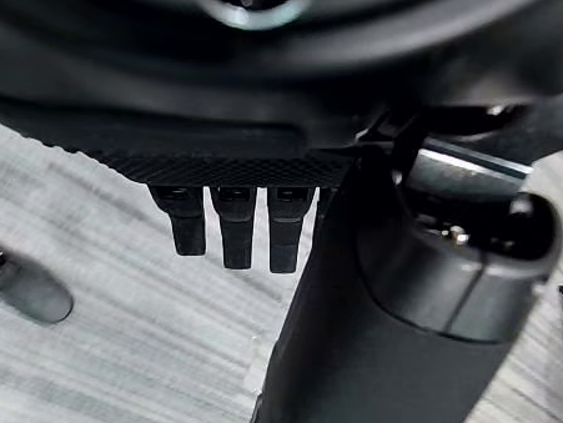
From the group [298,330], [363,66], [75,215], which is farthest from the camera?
[75,215]

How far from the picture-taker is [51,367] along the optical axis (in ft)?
1.670

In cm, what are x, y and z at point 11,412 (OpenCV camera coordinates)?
(-37.3, 27.7, 48.6)

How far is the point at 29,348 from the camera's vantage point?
0.499 meters

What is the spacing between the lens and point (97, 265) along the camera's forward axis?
53.7 cm

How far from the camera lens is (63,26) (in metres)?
0.045

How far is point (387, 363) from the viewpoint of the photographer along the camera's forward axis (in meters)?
0.059

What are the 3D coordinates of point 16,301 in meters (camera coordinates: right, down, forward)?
(-0.356, 0.121, 0.490)

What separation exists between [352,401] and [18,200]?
0.572m

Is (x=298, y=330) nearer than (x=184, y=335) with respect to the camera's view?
Yes

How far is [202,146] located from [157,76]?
14 millimetres

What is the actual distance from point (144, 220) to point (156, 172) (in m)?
0.511

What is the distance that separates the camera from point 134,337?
55.5 centimetres

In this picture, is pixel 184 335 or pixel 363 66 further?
pixel 184 335

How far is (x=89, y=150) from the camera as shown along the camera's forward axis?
0.067 m

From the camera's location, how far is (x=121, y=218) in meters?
0.552

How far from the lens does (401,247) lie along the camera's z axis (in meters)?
0.053

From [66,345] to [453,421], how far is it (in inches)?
23.06

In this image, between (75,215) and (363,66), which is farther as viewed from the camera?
(75,215)

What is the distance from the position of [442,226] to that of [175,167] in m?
0.055

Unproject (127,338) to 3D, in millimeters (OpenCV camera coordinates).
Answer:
(-232, 193, 551)

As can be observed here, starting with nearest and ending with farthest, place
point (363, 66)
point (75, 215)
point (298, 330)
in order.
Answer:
point (363, 66)
point (298, 330)
point (75, 215)

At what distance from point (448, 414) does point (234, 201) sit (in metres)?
0.091
